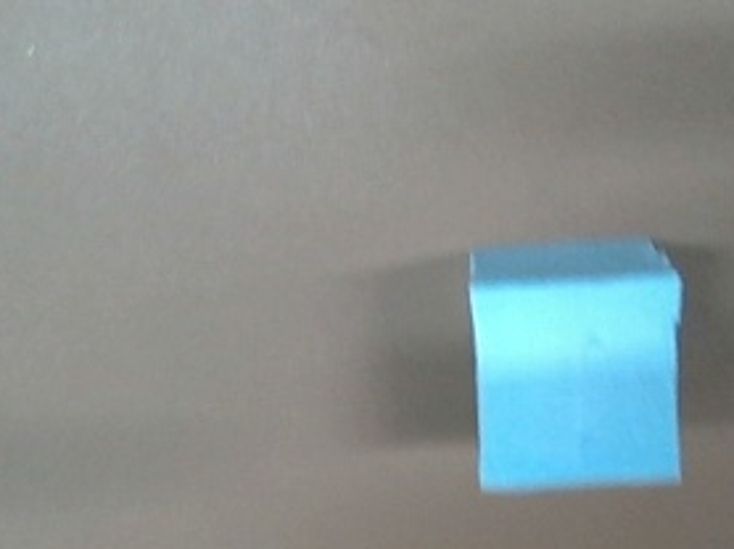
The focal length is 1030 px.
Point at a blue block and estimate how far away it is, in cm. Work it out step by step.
Position in the image: (579, 407)
Endpoints: (477, 370), (677, 359)
Size in the image = √((677 − 477)² + (370 − 359)²) = 200 px
Physical size ≈ 5.7 cm
Depth = focal length × physical size / size in the image = 1030 × 5.7 / 200 = 29.4 cm
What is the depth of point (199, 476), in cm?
36.1
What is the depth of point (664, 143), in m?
0.326
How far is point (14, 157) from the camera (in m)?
0.327
